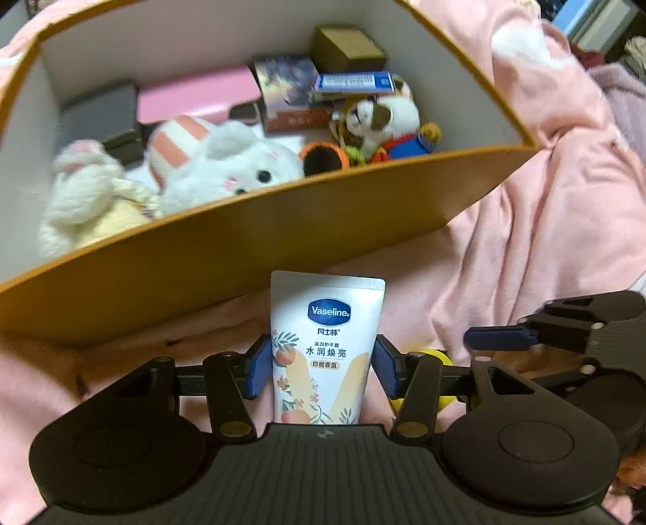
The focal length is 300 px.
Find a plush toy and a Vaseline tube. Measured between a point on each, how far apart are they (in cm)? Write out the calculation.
Plush toy: pixel (93, 204), depth ≈ 10.5 cm
Vaseline tube: pixel (324, 318), depth ≈ 12.5 cm
Offset in the image plane ≈ 11.7 cm
Depth offset = 12.5 − 10.5 = 2.0 cm
Straight-line distance = √(offset in the image plane² + depth offset²) = √(11.7² + 2.0²) = 11.9 cm
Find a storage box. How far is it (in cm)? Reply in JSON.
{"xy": [339, 50], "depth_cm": 20.4}
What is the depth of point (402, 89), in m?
0.191
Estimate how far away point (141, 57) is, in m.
0.167
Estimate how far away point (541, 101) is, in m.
0.216
